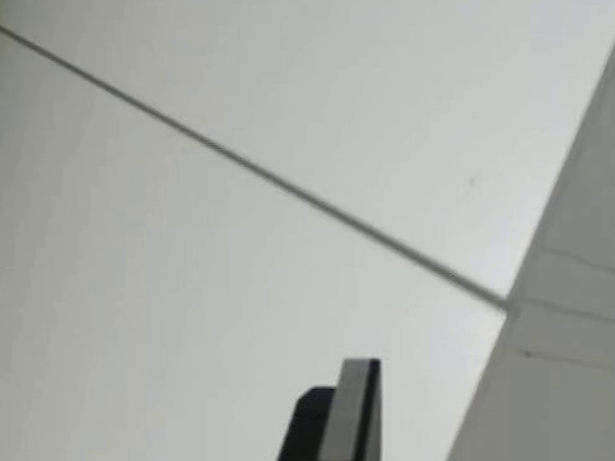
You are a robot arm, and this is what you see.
What's the z-distance of point (x=13, y=202) from the camera? Answer: Depth: 63.0 centimetres.
Using depth, how far is point (x=4, y=358) from point (x=475, y=171)? Answer: My estimate is 41.3 centimetres.
Estimate the camera's range to point (x=94, y=164). Answer: That's 52.9 centimetres.
Which would the camera see as farther away: point (x=42, y=120) or point (x=475, y=171)? Answer: I think point (x=42, y=120).
